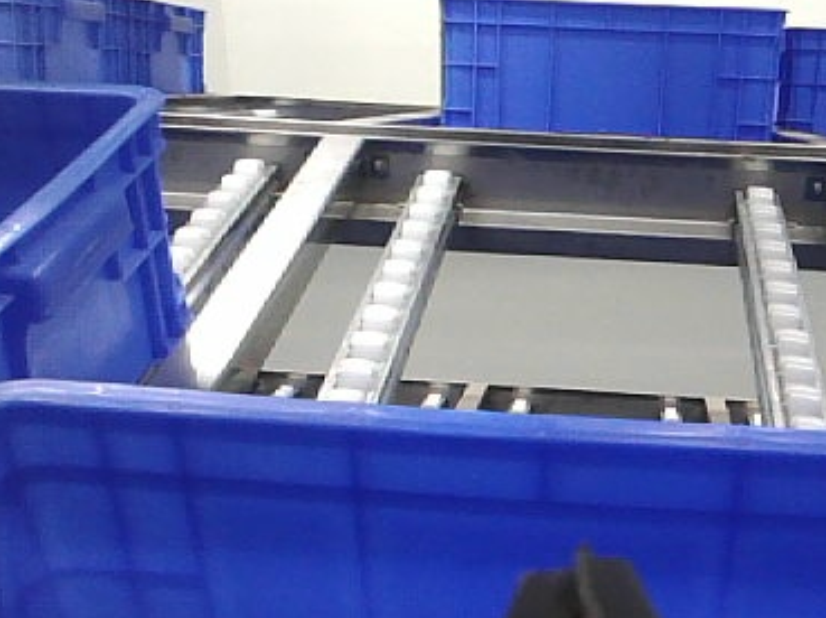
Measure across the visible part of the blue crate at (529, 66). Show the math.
Real size ≈ 39.8 cm
Edges: (443, 61), (774, 76)
Apparent size = √((774 - 443)² + (76 - 61)²) = 331 px
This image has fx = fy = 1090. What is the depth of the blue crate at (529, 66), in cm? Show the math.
Distance from the camera = focal length · real size / apparent size = 1090 · 39.8 / 331 = 131.1 cm
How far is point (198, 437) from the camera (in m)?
0.394
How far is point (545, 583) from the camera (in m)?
0.109
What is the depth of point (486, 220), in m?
1.014
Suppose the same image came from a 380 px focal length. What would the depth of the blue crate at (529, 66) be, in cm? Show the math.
Distance from the camera = focal length · real size / apparent size = 380 · 39.8 / 331 = 45.7 cm
